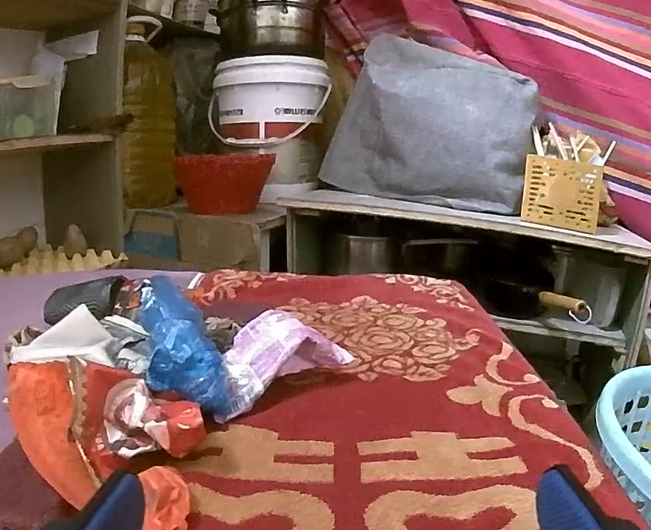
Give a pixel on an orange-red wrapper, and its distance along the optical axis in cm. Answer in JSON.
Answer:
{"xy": [50, 433], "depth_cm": 21.4}

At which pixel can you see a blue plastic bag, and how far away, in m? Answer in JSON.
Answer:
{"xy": [182, 348], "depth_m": 0.274}

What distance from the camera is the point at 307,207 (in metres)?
0.96

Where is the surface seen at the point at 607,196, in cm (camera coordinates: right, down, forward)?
(64.3, -17.7, 95.7)

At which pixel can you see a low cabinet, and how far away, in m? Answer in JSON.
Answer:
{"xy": [460, 255], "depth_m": 1.171}

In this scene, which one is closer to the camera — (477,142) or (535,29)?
(477,142)

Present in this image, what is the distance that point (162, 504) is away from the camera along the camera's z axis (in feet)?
0.67

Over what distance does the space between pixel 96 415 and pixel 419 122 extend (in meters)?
0.88

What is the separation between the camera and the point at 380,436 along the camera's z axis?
29.1 centimetres

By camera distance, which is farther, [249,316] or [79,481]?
[249,316]

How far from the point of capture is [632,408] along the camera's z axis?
33.6 centimetres

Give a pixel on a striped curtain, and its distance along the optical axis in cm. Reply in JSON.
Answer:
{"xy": [646, 15], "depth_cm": 93.1}

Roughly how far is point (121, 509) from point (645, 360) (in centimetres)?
133.1

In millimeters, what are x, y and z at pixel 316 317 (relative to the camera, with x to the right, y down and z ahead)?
(-10, 54, 497)

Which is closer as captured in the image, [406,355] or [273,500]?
[273,500]

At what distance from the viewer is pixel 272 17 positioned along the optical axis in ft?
3.48

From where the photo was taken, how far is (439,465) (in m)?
0.26

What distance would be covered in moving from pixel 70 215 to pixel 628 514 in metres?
1.15

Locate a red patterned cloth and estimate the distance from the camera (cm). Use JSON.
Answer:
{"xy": [337, 518], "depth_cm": 21.6}

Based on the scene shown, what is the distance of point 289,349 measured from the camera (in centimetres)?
32.4

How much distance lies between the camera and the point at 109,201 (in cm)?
96.0

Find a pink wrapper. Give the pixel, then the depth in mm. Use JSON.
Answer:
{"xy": [275, 348], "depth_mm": 326}

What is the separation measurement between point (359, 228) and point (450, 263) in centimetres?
27.2
